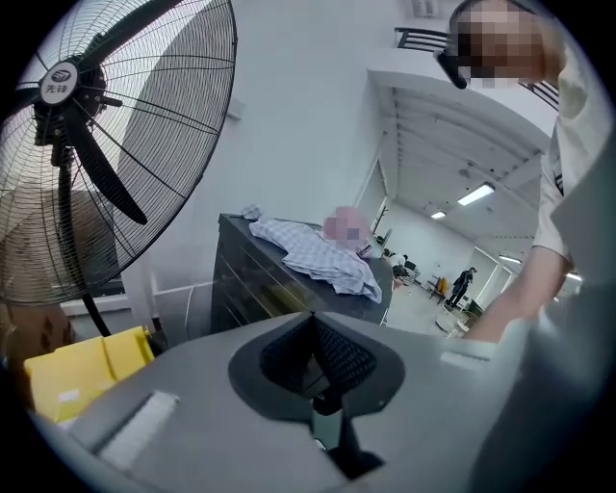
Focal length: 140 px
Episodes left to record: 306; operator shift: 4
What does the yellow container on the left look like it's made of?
Plastic

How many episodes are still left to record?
306 episodes

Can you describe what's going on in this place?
This is a fisheye view of a bright indoor space with white walls, a high ceiling and strip lights. A big black fan stands on the left near a yellow container, and a dark cabinet with fabric and a pink item on top is in the middle. Someone leans in close on the right, while other people are farther back in the room.

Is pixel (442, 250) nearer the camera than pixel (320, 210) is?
no

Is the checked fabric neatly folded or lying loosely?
Lying loosely

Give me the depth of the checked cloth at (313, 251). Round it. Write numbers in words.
one foot

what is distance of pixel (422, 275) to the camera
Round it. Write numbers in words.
fourteen feet

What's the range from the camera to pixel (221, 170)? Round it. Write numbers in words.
two feet

